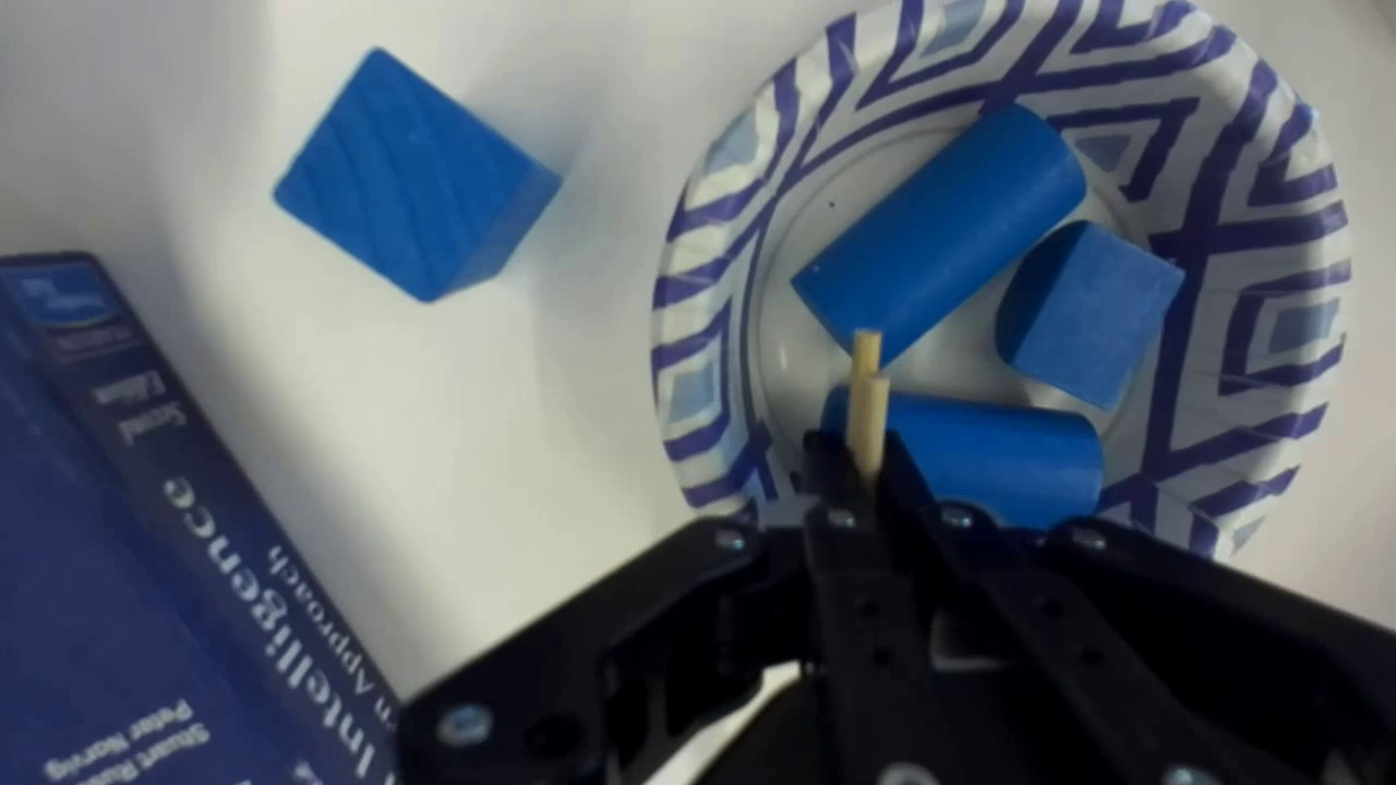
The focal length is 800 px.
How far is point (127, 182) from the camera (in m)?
0.176
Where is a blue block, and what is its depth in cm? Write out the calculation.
Pixel: (409, 183)
Opposite edges: (363, 261), (469, 112)
Span in pixels = sqrt((469 - 363)^2 + (261 - 112)^2) = 183 px
Real span ≈ 2.9 cm
Distance = focal length * real span / span in pixels = 800 * 2.9 / 183 = 12.7 cm
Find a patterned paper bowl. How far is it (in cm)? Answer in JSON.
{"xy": [1184, 123], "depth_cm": 16.7}
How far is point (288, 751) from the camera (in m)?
0.163
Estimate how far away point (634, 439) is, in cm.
20.0
